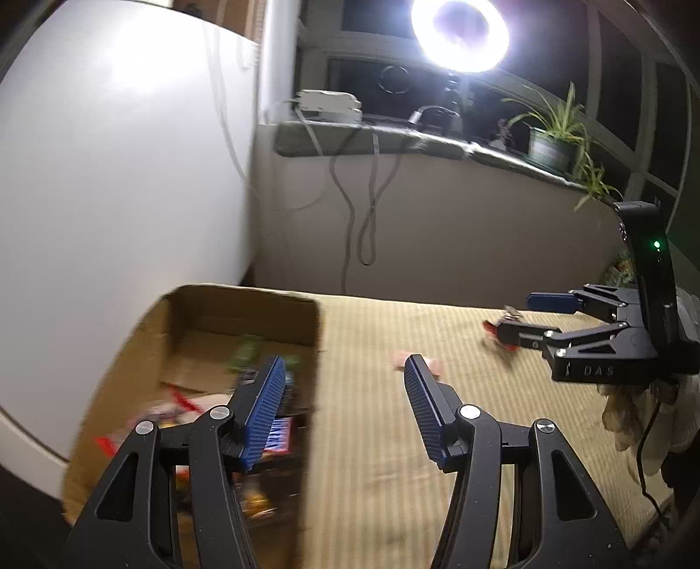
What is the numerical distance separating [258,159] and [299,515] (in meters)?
0.613

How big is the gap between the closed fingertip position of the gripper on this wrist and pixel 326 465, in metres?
0.119

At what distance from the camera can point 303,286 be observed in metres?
0.720

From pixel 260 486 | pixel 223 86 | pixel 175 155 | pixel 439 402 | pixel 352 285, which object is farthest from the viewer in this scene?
pixel 352 285

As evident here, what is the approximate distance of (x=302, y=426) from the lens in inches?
8.09

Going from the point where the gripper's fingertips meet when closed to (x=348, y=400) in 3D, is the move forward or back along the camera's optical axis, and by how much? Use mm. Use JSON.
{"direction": "forward", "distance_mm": 104}

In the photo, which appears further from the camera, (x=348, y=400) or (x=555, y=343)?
(x=348, y=400)

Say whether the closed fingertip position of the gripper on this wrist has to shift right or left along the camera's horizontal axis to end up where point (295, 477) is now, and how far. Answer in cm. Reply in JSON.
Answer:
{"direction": "left", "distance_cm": 3.2}

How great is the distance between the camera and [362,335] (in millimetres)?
299

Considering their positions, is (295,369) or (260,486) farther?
(295,369)

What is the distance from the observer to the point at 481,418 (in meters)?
0.067

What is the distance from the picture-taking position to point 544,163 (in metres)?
0.529

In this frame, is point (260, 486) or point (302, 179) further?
point (302, 179)

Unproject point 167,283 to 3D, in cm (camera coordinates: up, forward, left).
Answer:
(1.0, 30.0, 23.4)

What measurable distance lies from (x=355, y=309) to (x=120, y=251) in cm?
28.2

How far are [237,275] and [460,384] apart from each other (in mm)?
478

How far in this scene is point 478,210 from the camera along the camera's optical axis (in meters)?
0.568

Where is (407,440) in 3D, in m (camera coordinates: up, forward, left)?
(-0.131, 0.205, -0.055)

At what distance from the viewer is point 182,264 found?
33.4cm

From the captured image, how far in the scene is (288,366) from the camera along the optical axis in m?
0.253

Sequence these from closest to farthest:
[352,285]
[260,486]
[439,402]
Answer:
[439,402], [260,486], [352,285]

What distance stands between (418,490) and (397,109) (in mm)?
1765

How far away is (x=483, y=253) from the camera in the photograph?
0.634 m

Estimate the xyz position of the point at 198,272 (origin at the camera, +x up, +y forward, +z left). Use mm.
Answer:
(29, 385, 233)

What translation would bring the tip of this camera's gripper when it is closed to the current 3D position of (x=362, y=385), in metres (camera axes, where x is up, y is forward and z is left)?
(-0.057, 0.118, -0.017)

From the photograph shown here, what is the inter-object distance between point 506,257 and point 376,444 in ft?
2.092

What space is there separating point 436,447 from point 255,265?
68.7 centimetres
